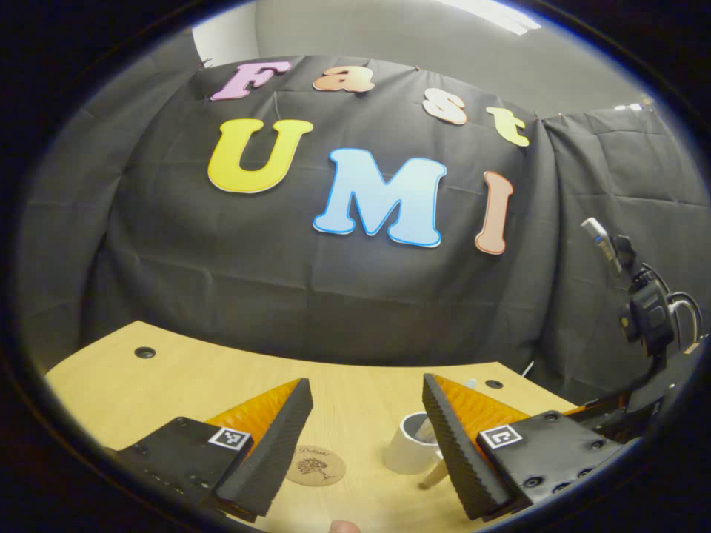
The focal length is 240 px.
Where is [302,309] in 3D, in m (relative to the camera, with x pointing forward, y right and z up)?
(0.740, -0.172, -0.154)

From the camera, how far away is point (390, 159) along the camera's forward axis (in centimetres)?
77.8

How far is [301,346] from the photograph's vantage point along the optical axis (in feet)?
2.420

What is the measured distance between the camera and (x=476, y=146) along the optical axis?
2.620 ft

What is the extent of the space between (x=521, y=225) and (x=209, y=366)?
47.97 inches

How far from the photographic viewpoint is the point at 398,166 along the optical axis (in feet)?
2.561

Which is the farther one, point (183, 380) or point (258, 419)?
point (183, 380)

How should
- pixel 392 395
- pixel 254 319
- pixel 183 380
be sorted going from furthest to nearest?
pixel 254 319 > pixel 392 395 > pixel 183 380

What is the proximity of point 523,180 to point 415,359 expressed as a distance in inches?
39.87

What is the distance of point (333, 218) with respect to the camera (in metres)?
0.755

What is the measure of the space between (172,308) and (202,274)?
20.2cm

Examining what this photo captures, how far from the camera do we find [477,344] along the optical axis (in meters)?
0.824

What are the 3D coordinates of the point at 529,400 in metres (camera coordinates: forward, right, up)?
(0.414, 0.476, -0.418)

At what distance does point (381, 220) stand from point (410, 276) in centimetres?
23.8

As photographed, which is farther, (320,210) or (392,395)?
(320,210)

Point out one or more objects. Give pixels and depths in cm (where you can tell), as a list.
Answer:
- coaster (315,466)
- cup (409,448): 21.0 cm

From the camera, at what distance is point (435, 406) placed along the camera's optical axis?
0.333 ft

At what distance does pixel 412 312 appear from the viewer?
79.1 cm
